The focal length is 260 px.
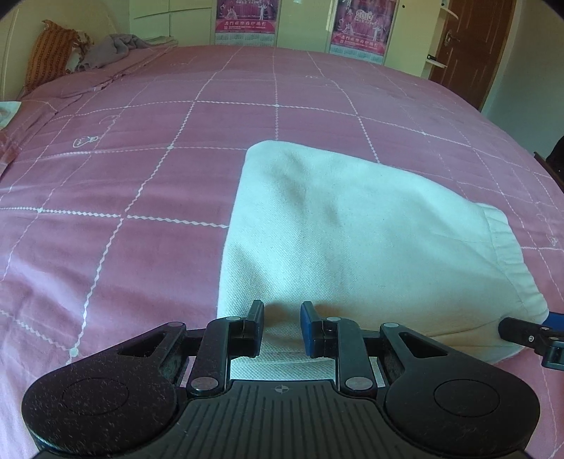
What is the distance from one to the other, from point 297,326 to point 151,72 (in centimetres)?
84.7

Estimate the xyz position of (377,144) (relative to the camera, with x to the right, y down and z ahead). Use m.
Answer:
(0.160, -0.169, 0.408)

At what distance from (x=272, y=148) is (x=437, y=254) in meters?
0.216

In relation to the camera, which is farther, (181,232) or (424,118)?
(424,118)

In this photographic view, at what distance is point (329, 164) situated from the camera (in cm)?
28.6

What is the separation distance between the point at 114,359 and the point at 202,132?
380mm

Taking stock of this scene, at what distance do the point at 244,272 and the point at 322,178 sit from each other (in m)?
0.140

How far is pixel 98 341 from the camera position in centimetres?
16.3

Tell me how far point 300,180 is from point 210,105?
0.298m

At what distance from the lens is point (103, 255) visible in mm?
212

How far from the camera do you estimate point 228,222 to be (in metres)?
0.260

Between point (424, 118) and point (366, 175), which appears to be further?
point (424, 118)

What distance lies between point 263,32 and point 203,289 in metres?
1.784

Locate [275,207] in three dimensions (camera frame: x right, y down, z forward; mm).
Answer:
(-7, -33, 233)

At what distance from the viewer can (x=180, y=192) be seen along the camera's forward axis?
0.922ft

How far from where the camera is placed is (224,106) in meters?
0.432

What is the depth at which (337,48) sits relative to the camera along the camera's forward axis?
4.623 feet

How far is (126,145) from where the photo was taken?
13.39 inches

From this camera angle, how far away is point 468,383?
51 millimetres

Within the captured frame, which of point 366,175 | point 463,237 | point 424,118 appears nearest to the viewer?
point 463,237

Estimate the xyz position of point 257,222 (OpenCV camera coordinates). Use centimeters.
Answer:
(-2.2, -1.8, 22.4)

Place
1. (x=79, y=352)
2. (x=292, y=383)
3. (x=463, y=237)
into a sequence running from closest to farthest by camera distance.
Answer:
(x=292, y=383) < (x=79, y=352) < (x=463, y=237)

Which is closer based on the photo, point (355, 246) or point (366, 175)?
point (355, 246)
